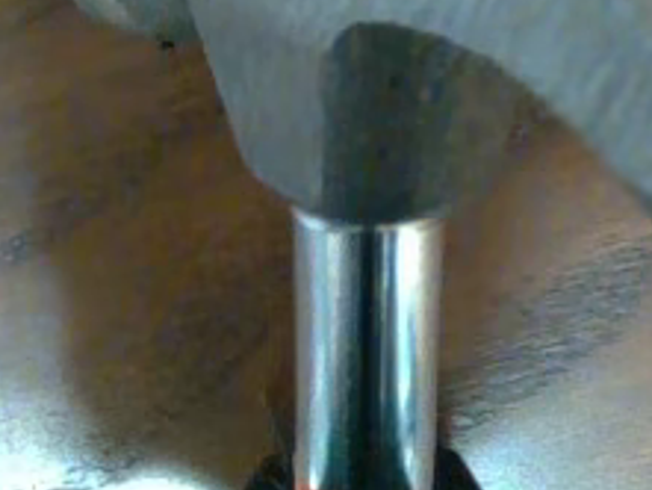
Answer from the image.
Between the surface at (470,16) and the surface at (541,202), the one more in the foreground is the surface at (470,16).
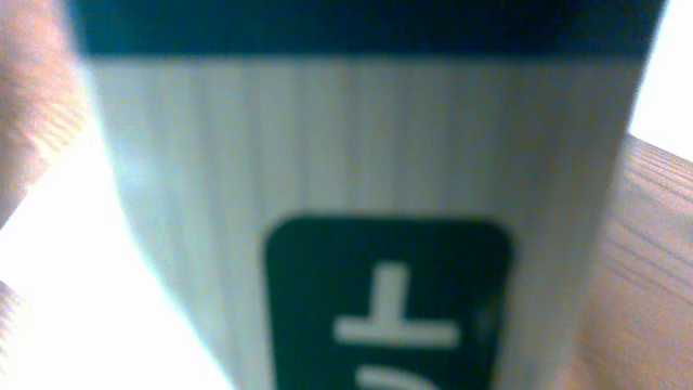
Between the surface at (68,108) and the surface at (672,250), the one more in the foreground is the surface at (672,250).
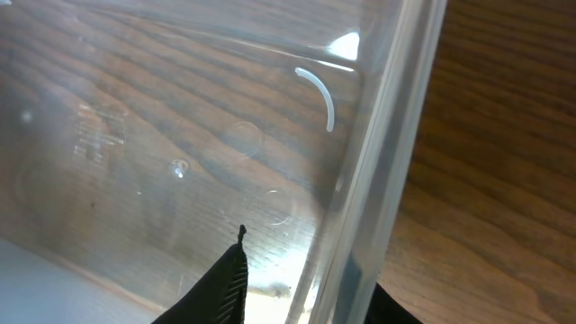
Between the surface at (148,166) and the surface at (508,69), the one more in the foreground is the surface at (508,69).
